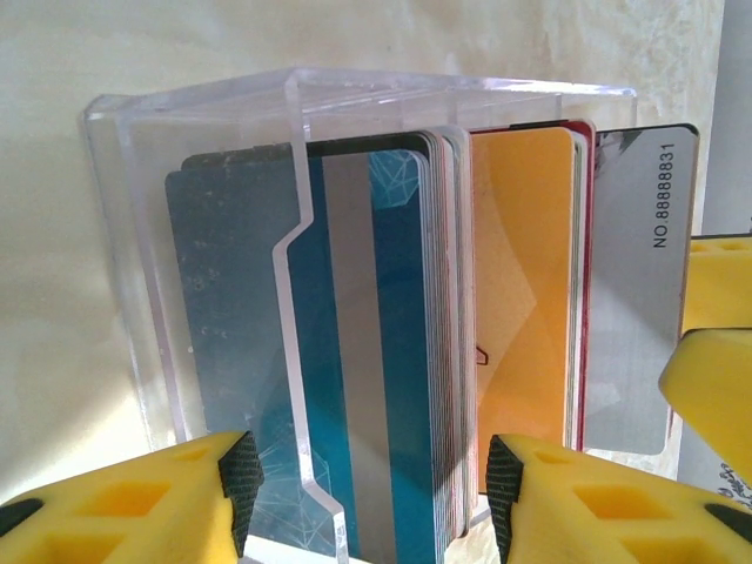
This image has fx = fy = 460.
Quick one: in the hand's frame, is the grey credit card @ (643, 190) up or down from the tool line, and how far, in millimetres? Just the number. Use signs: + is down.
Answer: -42
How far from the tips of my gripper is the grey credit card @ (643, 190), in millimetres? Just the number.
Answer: 94
